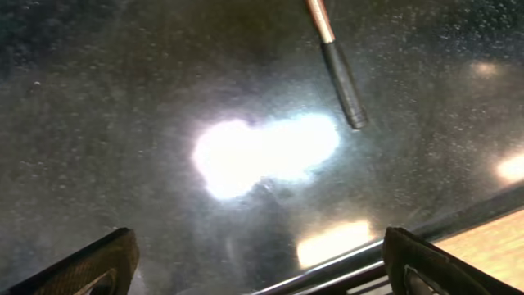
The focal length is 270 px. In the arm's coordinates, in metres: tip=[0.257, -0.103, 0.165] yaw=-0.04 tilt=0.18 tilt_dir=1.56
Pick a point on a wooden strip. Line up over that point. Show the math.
Wooden strip: pixel (491, 247)
Spot straight below the gripper: (264, 129)
Offset right in the image: about 0.250 m
Offset up in the image: about -0.125 m
Image right, in the arm's axes = (cos(yaw), sin(yaw)) = (cos(-0.04), sin(-0.04)) = (0.999, -0.040)
Image up, in the arm's axes = (-sin(yaw), cos(yaw)) = (0.040, 0.999)
Move = offset right * image right + offset up * image up = 0.250 * (0.999, -0.040) + (-0.125) * (0.040, 0.999) = (0.245, -0.135) m
Goal = tip + move = (0.257, -0.103) + (0.245, -0.135) = (0.502, -0.238) m
Length of the move = sqrt(0.245^2 + (-0.135)^2) = 0.280 m
Lined up already (within 0.02 m)? 0.280 >= 0.02, so no
